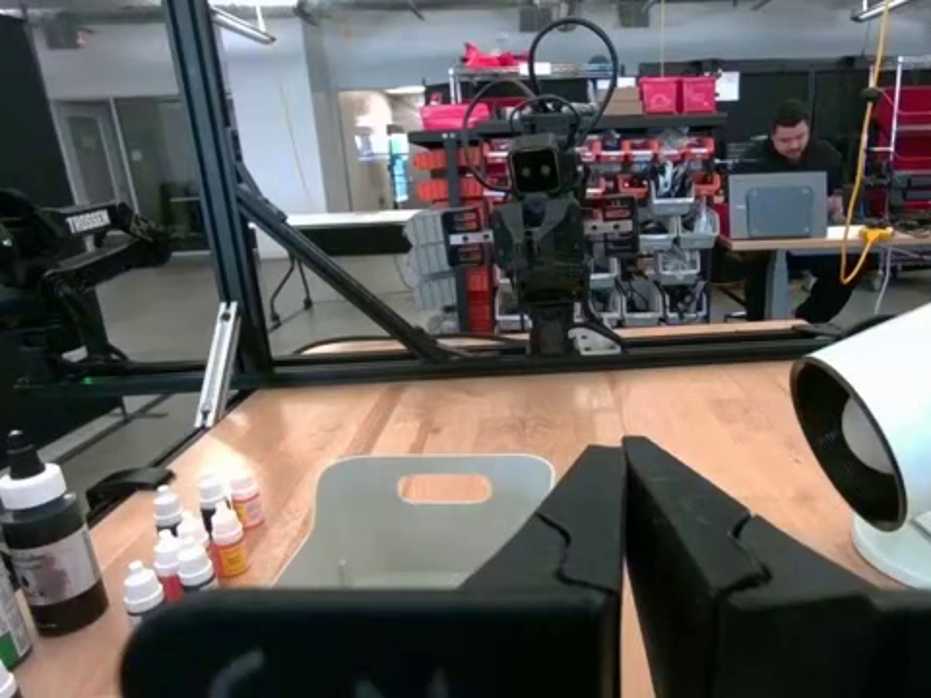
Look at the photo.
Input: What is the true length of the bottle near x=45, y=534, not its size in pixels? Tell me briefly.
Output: close to 11.8 cm
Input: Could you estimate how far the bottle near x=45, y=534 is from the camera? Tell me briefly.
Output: Close to 34.3 cm.
